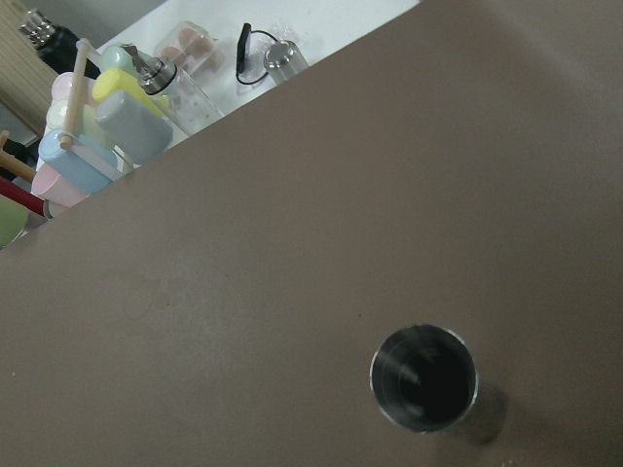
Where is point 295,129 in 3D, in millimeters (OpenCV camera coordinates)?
(-18, -116, 494)

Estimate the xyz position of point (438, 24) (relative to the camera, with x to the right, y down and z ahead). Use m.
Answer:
(0.131, -0.219, 0.468)

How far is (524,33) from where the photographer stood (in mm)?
412

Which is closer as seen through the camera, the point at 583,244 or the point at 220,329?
the point at 583,244

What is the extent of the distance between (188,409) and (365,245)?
205 millimetres

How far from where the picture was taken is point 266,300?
403mm

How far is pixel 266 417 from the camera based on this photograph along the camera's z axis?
0.35 m

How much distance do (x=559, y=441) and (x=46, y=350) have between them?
1.663ft

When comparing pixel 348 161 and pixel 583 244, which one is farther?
pixel 348 161

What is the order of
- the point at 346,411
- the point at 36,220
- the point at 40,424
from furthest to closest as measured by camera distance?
the point at 36,220, the point at 40,424, the point at 346,411

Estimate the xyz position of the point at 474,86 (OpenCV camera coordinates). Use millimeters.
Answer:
(147, -136, 410)

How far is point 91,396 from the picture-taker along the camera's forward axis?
44.3 centimetres

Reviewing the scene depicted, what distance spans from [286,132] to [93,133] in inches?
12.51

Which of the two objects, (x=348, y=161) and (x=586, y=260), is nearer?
(x=586, y=260)

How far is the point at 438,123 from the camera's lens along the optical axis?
1.340 ft

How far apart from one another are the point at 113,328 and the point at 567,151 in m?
0.45

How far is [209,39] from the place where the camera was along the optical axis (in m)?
0.79

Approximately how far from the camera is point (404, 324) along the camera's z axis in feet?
1.09

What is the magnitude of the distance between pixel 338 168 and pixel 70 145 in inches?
14.47

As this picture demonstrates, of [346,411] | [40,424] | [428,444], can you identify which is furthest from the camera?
[40,424]

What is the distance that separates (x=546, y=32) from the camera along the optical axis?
0.40m

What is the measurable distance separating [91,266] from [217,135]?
219mm

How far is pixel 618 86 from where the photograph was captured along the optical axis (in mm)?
346
